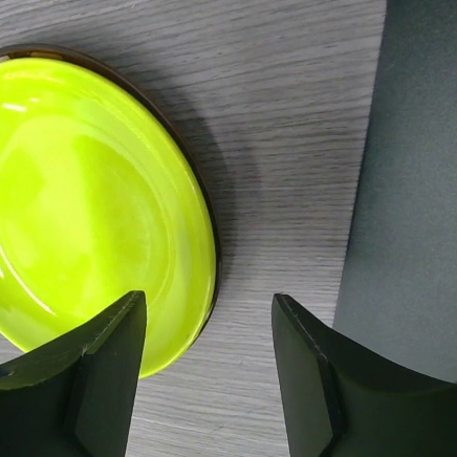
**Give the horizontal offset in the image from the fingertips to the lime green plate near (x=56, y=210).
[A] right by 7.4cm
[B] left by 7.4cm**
[B] left by 7.4cm

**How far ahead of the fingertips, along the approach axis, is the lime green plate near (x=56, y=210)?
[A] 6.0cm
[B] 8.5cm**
[A] 6.0cm

